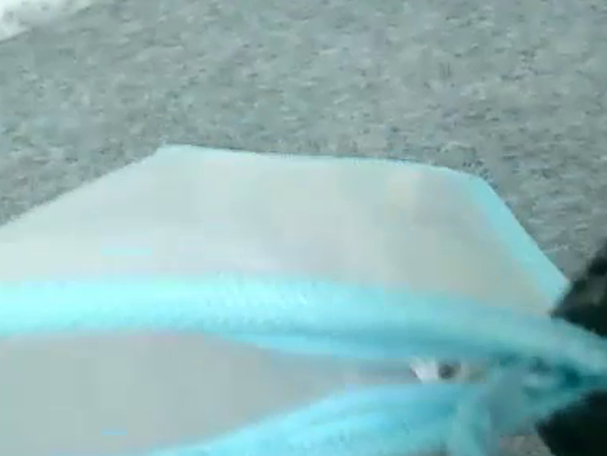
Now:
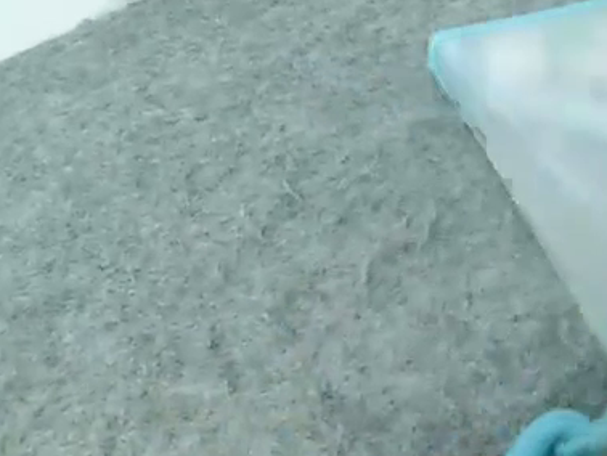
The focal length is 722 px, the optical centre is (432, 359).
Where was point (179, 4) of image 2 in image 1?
[50, 43]
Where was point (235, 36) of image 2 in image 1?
[107, 77]
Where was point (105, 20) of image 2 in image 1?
out of view
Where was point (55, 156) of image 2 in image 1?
out of view
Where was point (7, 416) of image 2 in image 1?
out of view
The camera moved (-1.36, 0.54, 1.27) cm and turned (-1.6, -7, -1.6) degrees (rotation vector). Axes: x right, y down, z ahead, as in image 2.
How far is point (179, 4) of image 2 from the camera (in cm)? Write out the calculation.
Match in image 1: (50, 43)
Lens distortion: small
Without the rotation = (50, 43) rotated by (1.6, 7, 1.6) degrees = (161, 27)
Shift in y = 27 - 4 = 23 px
Pixels from centre = 27 - 359 = -332 px
Depth = (focal length * move down - pixels from centre * move ahead) / shift = (722 * 0.54 - (-332) * 1.27) / 23 = (389.88 - (-421.64)) / 23 = 811.52 / 23 = 35.3 cm
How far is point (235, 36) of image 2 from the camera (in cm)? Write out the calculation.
Match in image 1: (107, 77)
Lens distortion: small
Without the rotation = (107, 77) rotated by (1.6, 7, 1.6) degrees = (213, 59)
Shift in y = 59 - 36 = 23 px
Pixels from centre = 59 - 359 = -300 px
Depth = (focal length * move down - pixels from centre * move ahead) / shift = (722 * 0.54 - (-300) * 1.27) / 23 = (389.88 - (-381)) / 23 = 770.88 / 23 = 33.5 cm
